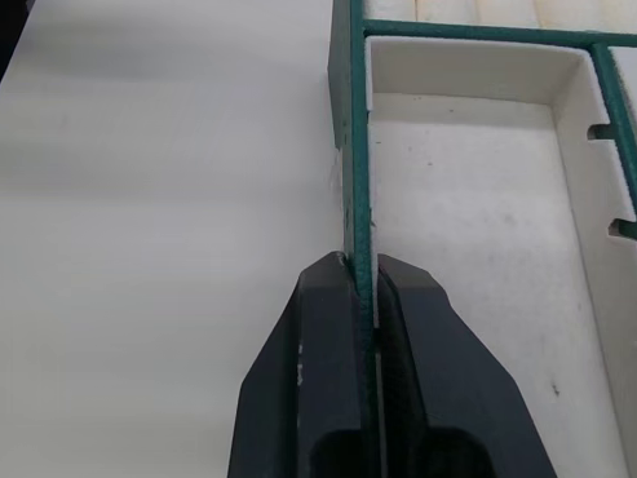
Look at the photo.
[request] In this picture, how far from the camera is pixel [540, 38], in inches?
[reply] 4.7 in
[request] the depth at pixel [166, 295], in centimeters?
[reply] 19.1 cm
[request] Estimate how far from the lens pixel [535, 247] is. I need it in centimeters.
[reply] 11.8 cm
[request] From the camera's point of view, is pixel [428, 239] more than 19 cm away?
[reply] No
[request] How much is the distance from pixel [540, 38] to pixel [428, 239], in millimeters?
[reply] 56 mm
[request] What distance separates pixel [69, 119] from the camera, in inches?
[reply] 9.1 in
